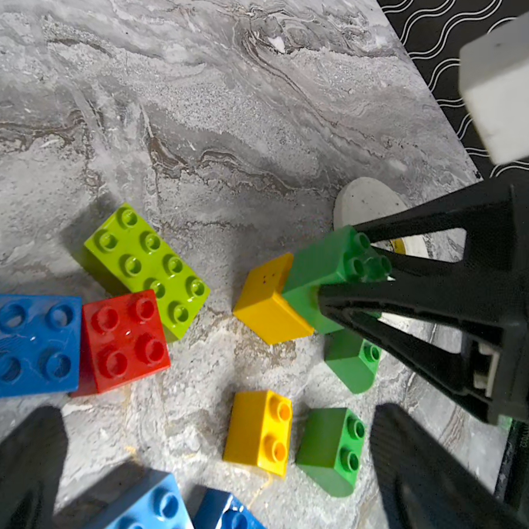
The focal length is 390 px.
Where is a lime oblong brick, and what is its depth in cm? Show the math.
Position in the image: (127, 246)
Edges: (99, 228), (192, 321)
Size in pixels = √((192 - 99)² + (321 - 228)²) = 132 px
Actual size ≈ 6.2 cm
Distance = focal length · actual size / size in pixels = 390 · 6.2 / 132 = 18.3 cm
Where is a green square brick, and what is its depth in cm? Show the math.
Position in the image: (331, 449)
Edges: (300, 442), (360, 457)
Size in pixels = √((360 - 300)² + (457 - 442)²) = 62 px
Actual size ≈ 3.3 cm
Distance = focal length · actual size / size in pixels = 390 · 3.3 / 62 = 20.8 cm
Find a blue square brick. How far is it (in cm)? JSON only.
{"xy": [33, 326], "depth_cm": 13.9}
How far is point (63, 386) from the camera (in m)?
0.139
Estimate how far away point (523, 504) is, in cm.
31.4
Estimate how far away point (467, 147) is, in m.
0.609
